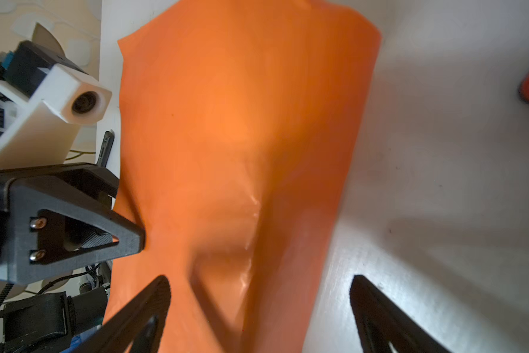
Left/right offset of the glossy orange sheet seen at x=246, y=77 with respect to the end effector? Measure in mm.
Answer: left: 3
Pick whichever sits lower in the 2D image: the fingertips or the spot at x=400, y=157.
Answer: The fingertips
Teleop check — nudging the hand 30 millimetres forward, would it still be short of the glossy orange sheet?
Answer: No
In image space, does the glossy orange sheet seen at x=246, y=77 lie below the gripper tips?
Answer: No
